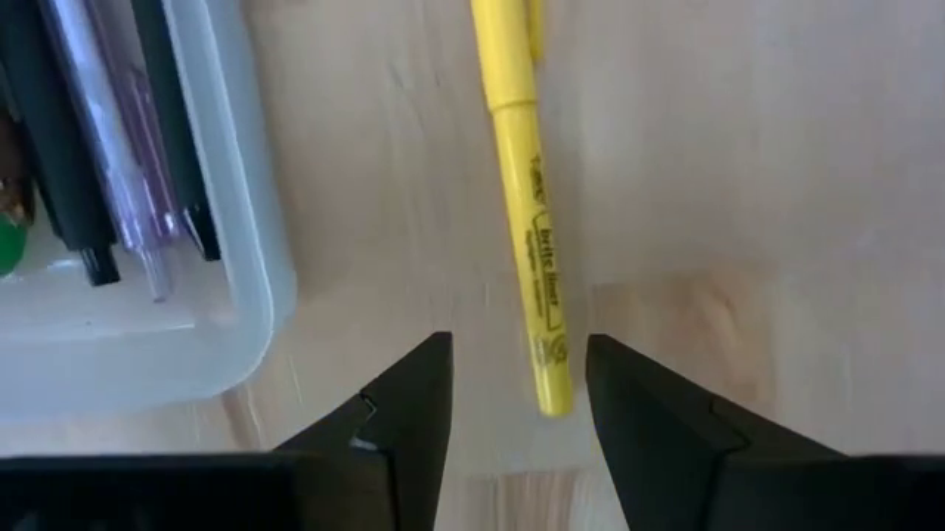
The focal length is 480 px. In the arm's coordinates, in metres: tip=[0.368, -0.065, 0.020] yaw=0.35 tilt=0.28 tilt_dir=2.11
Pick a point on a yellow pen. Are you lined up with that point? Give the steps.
Yellow pen: at (527, 235)
Spot straight below the gripper: (520, 346)
Error right in the image ≈ 0.001 m
Error up in the image ≈ 0.027 m
Image right, in the arm's axes = (cos(yaw), sin(yaw)) = (cos(0.35), sin(0.35)) = (0.939, 0.343)
Image up, in the arm's axes = (-sin(yaw), cos(yaw)) = (-0.343, 0.939)
Move = error right * image right + error up * image up = 0.001 * (0.939, 0.343) + 0.027 * (-0.343, 0.939) = (-0.008, 0.026) m
New position = tip + move = (0.368, -0.065) + (-0.008, 0.026) = (0.360, -0.039) m
Length of the move = sqrt((-0.008)^2 + 0.026^2) = 0.027 m
Lined up (within 0.02 m)? 0.027 >= 0.02, so no
